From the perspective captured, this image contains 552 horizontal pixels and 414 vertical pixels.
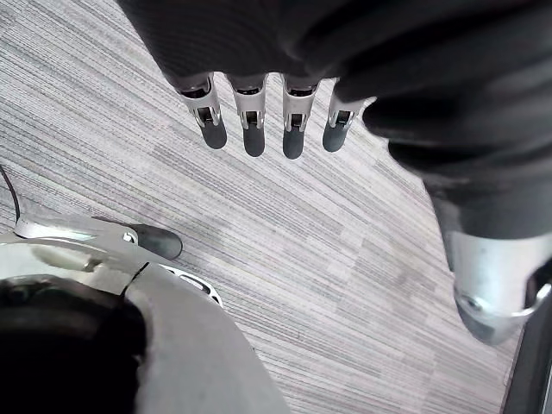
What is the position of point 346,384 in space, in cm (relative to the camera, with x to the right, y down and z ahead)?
(17.1, 45.9, 71.5)

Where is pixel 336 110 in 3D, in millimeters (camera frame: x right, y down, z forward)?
(27, -53, 131)

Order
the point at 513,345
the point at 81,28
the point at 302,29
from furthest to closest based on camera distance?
the point at 513,345
the point at 81,28
the point at 302,29

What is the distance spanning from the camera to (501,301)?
9.6cm

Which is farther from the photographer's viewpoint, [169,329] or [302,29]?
[169,329]

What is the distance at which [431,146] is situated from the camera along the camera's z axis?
0.069m

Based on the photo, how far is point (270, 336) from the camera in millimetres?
626

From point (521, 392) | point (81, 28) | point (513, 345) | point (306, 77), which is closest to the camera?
point (306, 77)

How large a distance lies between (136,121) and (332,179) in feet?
1.498

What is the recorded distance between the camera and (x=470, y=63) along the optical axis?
4.9 cm

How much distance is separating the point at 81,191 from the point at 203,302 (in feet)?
1.604

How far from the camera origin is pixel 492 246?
0.083 m

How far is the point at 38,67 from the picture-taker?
0.456 metres

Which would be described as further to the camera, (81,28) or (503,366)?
(503,366)

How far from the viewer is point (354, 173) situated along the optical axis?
0.708 m

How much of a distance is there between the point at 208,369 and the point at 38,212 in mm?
553

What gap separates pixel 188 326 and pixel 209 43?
104 mm

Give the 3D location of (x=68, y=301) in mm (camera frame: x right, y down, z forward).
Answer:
(-101, 40, 123)

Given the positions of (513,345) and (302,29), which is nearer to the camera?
(302,29)

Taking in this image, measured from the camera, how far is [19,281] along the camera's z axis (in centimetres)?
12.6

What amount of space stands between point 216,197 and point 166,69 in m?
0.492

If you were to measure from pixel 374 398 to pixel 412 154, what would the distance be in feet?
2.949

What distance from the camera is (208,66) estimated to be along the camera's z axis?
0.271 feet
